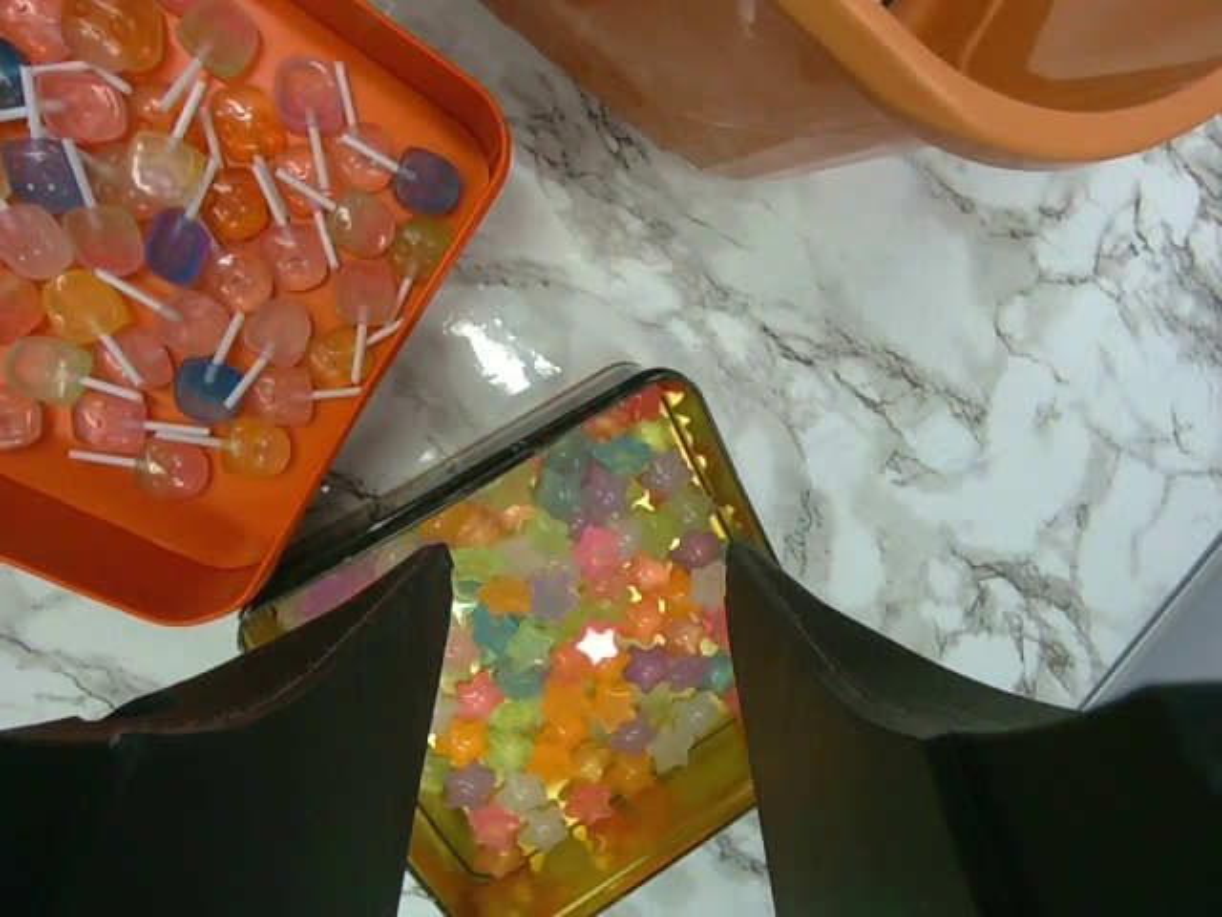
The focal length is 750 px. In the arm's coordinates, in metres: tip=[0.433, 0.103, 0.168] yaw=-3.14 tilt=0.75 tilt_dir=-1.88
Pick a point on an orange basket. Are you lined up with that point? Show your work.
Orange basket: pixel (167, 562)
Where the gripper would land if lowered vertically: (512, 476)
Offset right in the picture ≈ -0.113 m
Offset up in the picture ≈ -0.029 m
Picture right, in the arm's axes = (cos(yaw), sin(yaw)) = (cos(-3.14), sin(-3.14)) = (-1.000, -0.002)
Picture up, in the arm's axes = (-sin(yaw), cos(yaw)) = (0.002, -1.000)
Move = offset right * picture right + offset up * picture up = -0.113 * (-1.000, -0.002) + (-0.029) * (0.002, -1.000) = (0.113, 0.029) m
Target = tip + move = (0.433, 0.103) + (0.113, 0.029) = (0.546, 0.132) m
Length of the move = sqrt(0.113^2 + 0.029^2) = 0.117 m
Lined up (within 0.02 m)? 0.117 >= 0.02, so no
